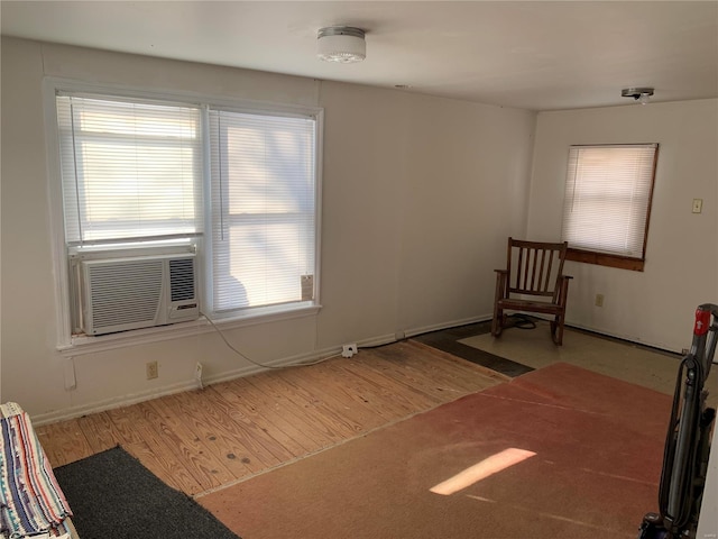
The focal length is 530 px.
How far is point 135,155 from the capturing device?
3008 mm

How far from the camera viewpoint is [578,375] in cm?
389

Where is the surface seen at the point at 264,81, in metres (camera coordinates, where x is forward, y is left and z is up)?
(3.44, 0.61, 1.21)

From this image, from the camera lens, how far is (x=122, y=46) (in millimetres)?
2727

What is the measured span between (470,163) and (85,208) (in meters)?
3.21

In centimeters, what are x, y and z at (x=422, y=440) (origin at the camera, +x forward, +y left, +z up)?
(289, -34, -93)

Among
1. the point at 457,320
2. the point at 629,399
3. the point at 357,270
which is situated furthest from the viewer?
the point at 457,320

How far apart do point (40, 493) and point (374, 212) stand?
2.94 m

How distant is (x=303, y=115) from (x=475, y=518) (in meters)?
2.68

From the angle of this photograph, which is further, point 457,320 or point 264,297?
point 457,320

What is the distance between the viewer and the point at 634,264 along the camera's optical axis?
15.3 ft

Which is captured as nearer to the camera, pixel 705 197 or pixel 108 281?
pixel 108 281

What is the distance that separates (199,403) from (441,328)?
242cm

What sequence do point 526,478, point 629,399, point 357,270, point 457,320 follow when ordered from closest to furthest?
1. point 526,478
2. point 629,399
3. point 357,270
4. point 457,320

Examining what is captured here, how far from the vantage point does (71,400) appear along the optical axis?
301 cm

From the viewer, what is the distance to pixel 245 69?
333 centimetres

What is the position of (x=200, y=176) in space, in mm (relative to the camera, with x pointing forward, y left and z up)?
(3277, 977, 570)

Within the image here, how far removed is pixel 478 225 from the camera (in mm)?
5027

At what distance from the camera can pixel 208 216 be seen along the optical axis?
335 cm

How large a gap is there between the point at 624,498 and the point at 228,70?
124 inches

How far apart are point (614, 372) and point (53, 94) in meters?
4.06

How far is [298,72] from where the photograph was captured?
11.2 ft

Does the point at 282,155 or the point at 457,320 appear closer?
the point at 282,155
